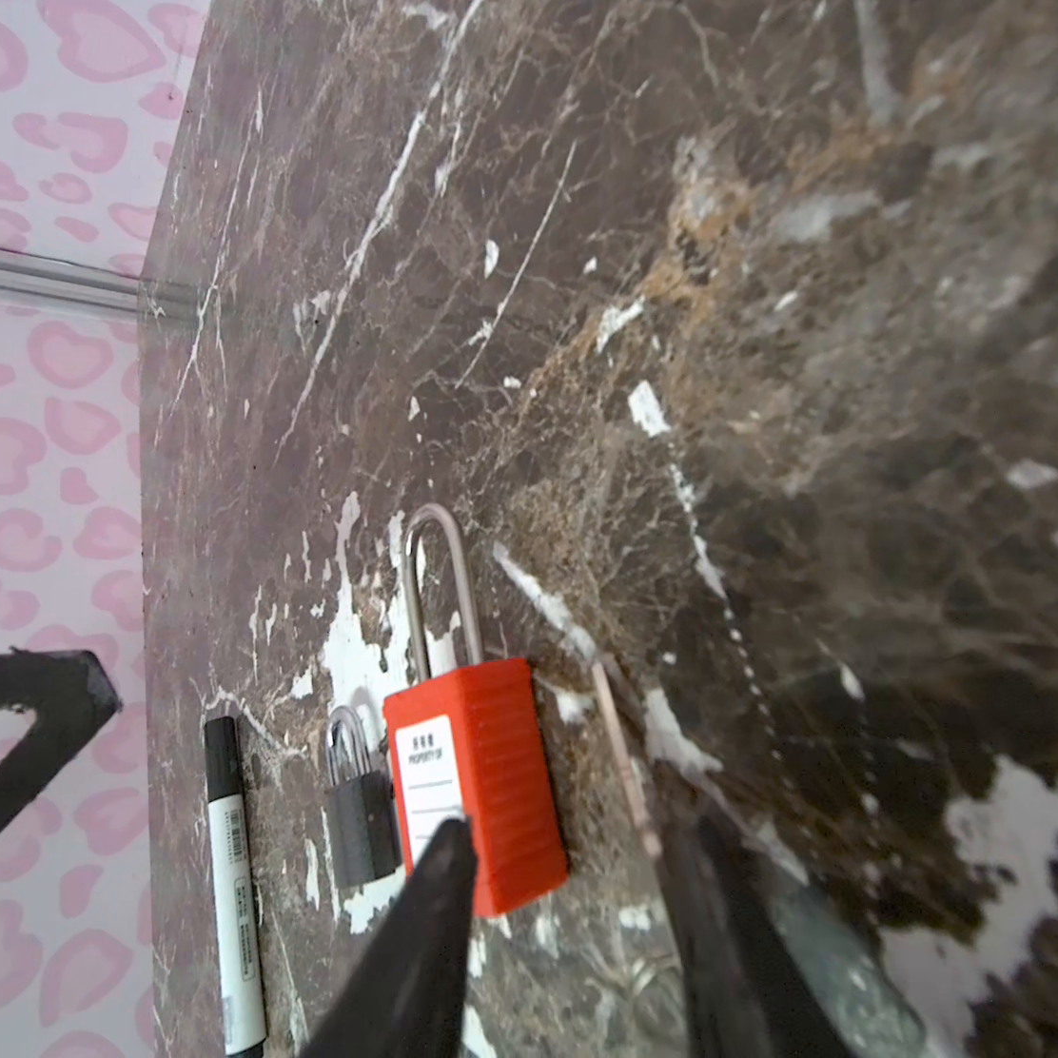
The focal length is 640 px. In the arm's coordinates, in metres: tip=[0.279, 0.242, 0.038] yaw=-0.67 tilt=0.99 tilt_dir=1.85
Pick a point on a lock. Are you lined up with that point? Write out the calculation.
Lock: pixel (469, 762)
Going straight down, the gripper lands at: (691, 800)
Offset right in the image ≈ -0.041 m
Offset up in the image ≈ 0.001 m
Image right, in the arm's axes = (cos(yaw), sin(yaw)) = (cos(-0.67), sin(-0.67)) = (0.784, -0.621)
Image up, in the arm's axes = (-sin(yaw), cos(yaw)) = (0.621, 0.784)
Move = offset right × image right + offset up × image up = -0.041 × (0.784, -0.621) + 0.001 × (0.621, 0.784) = (-0.032, 0.026) m
New position = tip + move = (0.279, 0.242) + (-0.032, 0.026) = (0.247, 0.268) m
Length of the move = √((-0.032)² + 0.026²) = 0.041 m
Lined up (within 0.02 m)? 0.041 ≥ 0.02, so no
